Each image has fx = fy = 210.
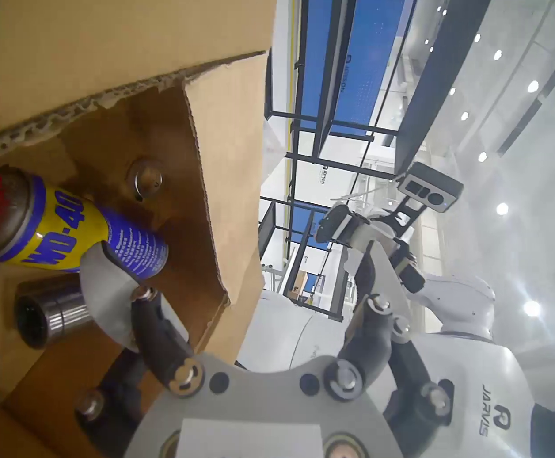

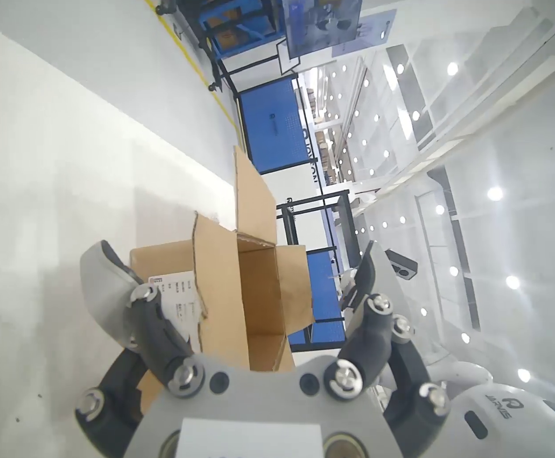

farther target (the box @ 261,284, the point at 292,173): the point at 292,173
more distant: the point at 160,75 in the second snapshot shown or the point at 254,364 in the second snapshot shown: the point at 160,75 in the second snapshot shown
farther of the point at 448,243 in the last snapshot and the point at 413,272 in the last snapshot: the point at 448,243 in the last snapshot
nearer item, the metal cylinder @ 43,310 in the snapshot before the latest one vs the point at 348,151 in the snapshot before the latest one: the metal cylinder @ 43,310 in the snapshot before the latest one
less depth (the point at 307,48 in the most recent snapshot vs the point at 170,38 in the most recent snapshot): the point at 170,38 in the most recent snapshot
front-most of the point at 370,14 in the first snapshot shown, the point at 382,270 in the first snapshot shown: the point at 382,270 in the first snapshot shown
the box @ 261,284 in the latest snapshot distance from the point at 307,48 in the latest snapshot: 314.8 centimeters
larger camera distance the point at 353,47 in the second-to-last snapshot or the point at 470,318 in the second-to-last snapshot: the point at 353,47 in the second-to-last snapshot
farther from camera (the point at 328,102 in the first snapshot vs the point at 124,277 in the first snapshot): the point at 328,102 in the first snapshot
